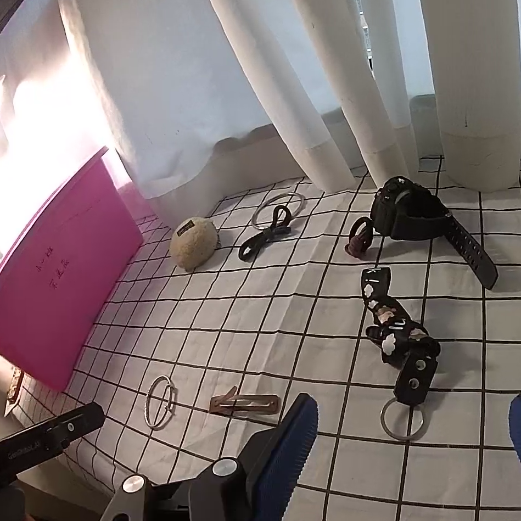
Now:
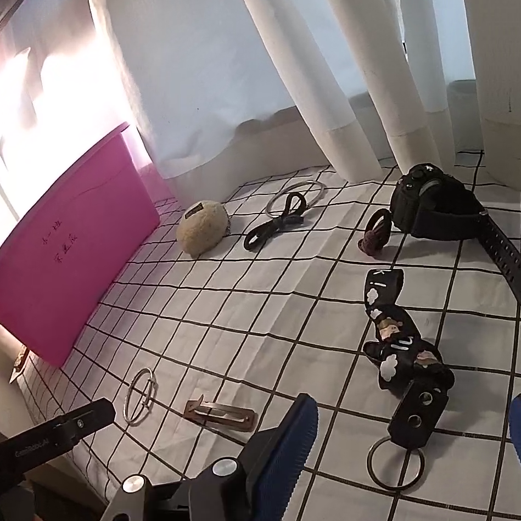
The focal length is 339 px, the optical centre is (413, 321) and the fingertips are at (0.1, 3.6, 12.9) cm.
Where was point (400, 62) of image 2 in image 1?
[371, 87]
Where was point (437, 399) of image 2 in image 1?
[429, 364]
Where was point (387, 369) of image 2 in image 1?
[388, 345]
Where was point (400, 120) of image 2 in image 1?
[374, 140]
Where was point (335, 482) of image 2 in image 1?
[356, 441]
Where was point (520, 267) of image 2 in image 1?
[482, 257]
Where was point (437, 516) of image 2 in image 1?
[441, 454]
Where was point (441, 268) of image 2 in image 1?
[417, 263]
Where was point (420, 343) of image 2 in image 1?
[411, 323]
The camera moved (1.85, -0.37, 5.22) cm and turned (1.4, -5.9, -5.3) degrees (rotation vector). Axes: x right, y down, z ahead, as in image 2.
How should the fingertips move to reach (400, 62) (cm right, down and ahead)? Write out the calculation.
In image 1: (371, 87)
Lens distortion: too large to triangulate
Depth by eye ≈ 20.1 cm
Right of the camera ≈ -1.0 cm
Down from the camera ≈ -19.6 cm
Offset = (right, down, depth) - fingertips = (-1.0, -19.6, 20.1) - (0.1, 3.6, 12.9) = (-1.1, -23.2, 7.2) cm
Would the fingertips close on that exact spot? no
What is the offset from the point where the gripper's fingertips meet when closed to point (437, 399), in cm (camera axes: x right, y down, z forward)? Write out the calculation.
In image 1: (429, 364)
Lens distortion: small
Corrected for the turn = (429, 364) rotated by (-1.4, 5.9, 5.3) degrees = (460, 376)
Parallax in x = 460 - 437 = 23 px
Pixels from centre = 460 - 413 = 47 px
Depth = (focal length × move right - pixels from centre × move ahead) / parallax = (339 × 1.85 - 47 × 5.22) / 23 = (627.15 - 245.34) / 23 = 381.81 / 23 = 16.6 cm
Right of the camera = (x - centre x) × depth / focal length = (437 - 413) × 16.6 / 339 = 1.2 cm
Down from the camera = (y - centre y) × depth / focal length = (399 - 321) × 16.6 / 339 = 3.8 cm
Offset = (right, down, depth) - fingertips = (1.2, 3.8, 16.6) - (0.1, 3.6, 12.9) = (1.1, 0.2, 3.7) cm
Would the fingertips close on that exact spot? no
